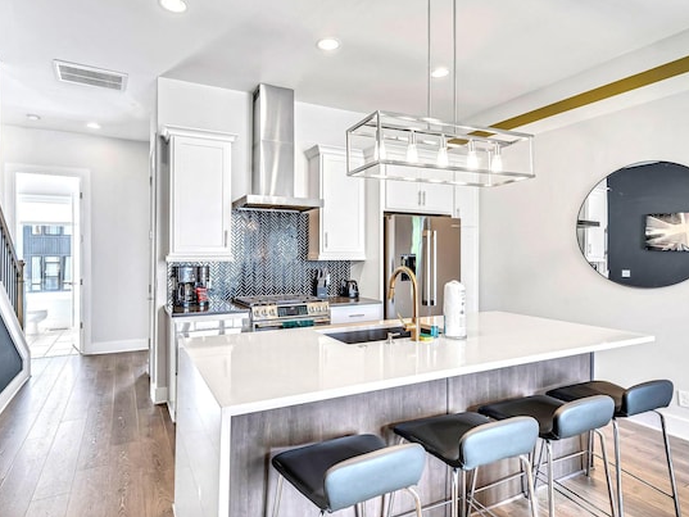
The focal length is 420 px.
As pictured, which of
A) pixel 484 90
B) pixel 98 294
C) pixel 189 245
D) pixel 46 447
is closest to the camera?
pixel 46 447

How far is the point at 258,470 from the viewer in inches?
62.7

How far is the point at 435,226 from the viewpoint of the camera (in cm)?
434

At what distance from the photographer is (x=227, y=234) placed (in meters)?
3.75

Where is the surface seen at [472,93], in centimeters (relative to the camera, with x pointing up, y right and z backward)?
(166, 128, -431)

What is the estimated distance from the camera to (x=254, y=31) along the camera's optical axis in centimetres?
304

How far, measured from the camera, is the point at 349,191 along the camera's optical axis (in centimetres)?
429

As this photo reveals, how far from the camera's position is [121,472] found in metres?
2.53

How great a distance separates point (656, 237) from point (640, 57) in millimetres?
1447

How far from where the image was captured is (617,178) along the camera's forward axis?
11.9 feet

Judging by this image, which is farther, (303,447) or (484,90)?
(484,90)

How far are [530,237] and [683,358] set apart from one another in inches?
63.1

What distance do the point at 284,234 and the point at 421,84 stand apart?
1990 millimetres

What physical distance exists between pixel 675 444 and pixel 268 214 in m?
3.81

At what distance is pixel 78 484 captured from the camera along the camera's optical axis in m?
2.38

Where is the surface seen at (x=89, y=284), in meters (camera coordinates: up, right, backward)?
(-0.34, -3.39, -5.41)

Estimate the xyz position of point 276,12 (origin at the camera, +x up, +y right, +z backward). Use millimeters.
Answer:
(1650, -460, -2811)

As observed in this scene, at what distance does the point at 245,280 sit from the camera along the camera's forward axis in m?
4.23

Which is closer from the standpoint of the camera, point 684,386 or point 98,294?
point 684,386

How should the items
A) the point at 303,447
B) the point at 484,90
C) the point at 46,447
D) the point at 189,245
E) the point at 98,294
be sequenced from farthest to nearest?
the point at 98,294
the point at 484,90
the point at 189,245
the point at 46,447
the point at 303,447

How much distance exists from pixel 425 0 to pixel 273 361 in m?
2.47

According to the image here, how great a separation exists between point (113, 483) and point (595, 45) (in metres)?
4.57

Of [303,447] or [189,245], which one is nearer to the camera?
[303,447]
